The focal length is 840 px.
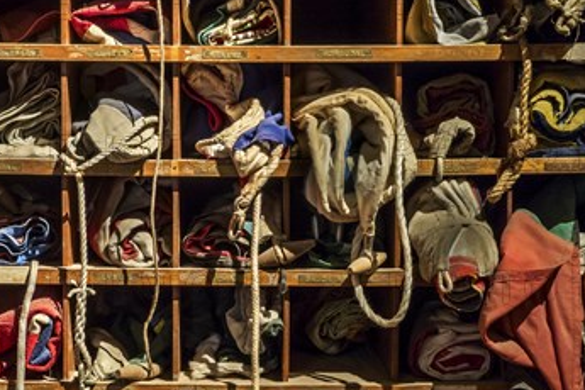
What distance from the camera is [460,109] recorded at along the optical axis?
2.19 metres

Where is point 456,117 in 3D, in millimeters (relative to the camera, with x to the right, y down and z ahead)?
(409, -193, 2155)

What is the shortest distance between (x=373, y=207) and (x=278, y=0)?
1.91 ft

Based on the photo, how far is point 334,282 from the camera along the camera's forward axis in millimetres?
2100

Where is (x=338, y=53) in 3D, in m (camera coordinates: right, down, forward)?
(0.11, -0.34, 2.05)

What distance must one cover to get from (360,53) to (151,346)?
0.92 metres

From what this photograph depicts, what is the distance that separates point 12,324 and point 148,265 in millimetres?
374

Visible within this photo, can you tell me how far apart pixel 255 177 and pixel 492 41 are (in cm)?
67

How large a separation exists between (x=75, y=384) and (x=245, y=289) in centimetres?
49

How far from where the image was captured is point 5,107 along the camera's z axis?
6.97 ft

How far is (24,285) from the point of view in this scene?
2.10 metres

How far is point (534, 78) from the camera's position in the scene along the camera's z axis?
2.17 meters

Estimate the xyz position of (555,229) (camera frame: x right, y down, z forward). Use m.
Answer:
(0.66, 0.09, 2.19)

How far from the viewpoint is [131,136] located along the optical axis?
2.03 m

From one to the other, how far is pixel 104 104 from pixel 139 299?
1.93ft

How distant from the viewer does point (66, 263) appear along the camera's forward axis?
2.08 meters

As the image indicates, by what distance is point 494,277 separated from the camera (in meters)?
2.06

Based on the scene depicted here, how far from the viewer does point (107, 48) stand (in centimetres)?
203
